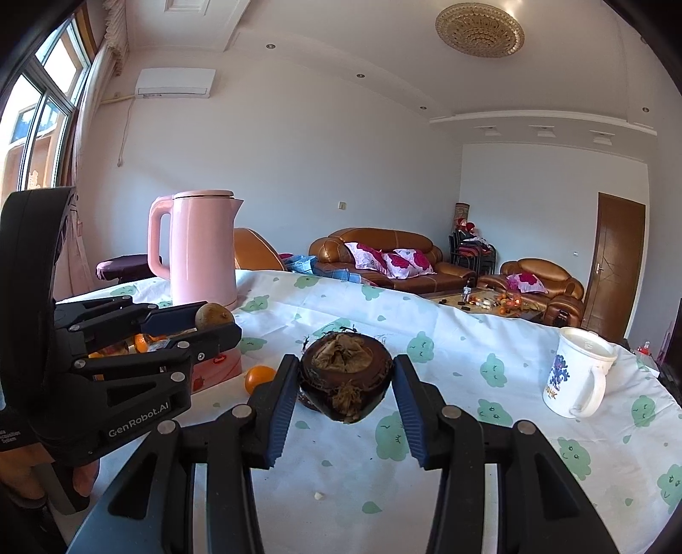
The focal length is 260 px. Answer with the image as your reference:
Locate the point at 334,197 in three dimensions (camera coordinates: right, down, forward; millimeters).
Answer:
(-115, -1116, 2918)

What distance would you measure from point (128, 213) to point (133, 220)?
0.281ft

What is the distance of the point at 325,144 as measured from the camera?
265.7 centimetres

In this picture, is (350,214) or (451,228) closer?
(350,214)

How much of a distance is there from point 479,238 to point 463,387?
4.124 m

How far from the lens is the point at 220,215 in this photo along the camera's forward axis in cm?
41.0

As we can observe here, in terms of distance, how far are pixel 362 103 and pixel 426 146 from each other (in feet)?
4.404

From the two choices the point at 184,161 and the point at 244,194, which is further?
the point at 244,194

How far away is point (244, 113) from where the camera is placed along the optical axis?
204.7 cm

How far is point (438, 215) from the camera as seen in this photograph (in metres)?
4.045

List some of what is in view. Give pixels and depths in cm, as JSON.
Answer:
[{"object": "dark husked fruit", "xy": [346, 375], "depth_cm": 10.5}]

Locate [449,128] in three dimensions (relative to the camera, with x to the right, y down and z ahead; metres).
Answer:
(1.763, -2.772, 3.488)

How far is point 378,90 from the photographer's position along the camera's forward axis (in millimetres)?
2739

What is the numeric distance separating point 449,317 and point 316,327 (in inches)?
8.81

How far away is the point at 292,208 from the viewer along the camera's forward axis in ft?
8.736

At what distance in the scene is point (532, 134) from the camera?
265.8 centimetres

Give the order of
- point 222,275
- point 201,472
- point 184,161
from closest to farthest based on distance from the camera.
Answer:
point 201,472 < point 222,275 < point 184,161

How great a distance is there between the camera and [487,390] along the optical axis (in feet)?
0.938
